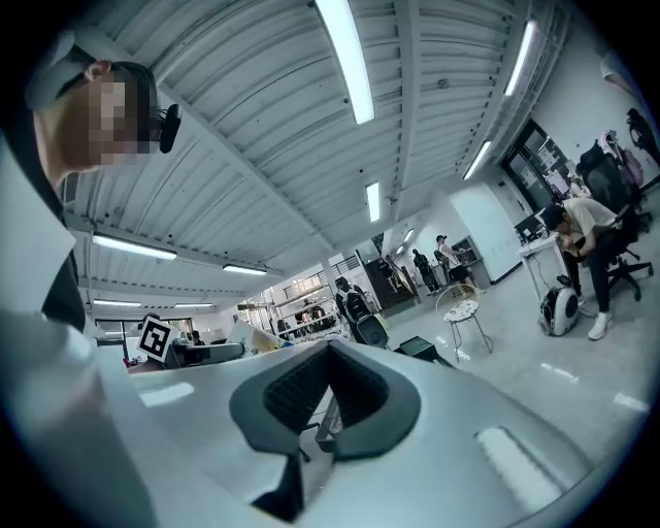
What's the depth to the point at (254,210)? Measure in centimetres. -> 220.8 cm.
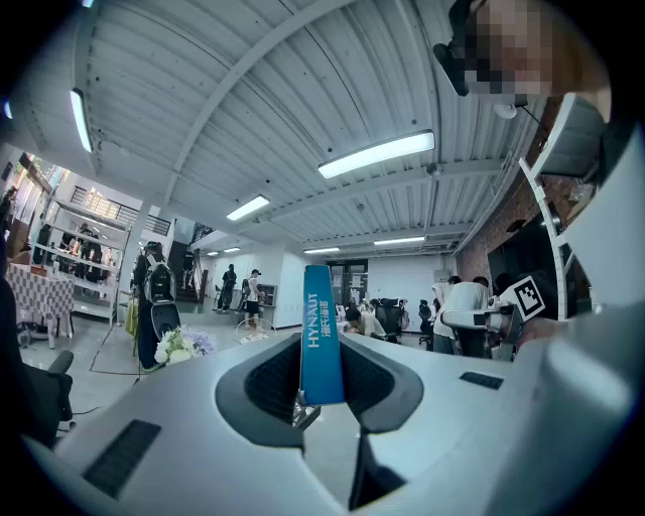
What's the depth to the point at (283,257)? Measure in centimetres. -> 456.8 cm.
